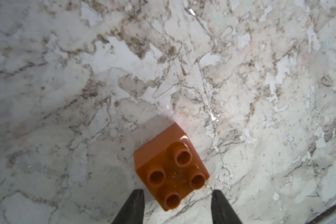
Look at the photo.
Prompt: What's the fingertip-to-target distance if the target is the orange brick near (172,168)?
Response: That's about 0.6 inches.

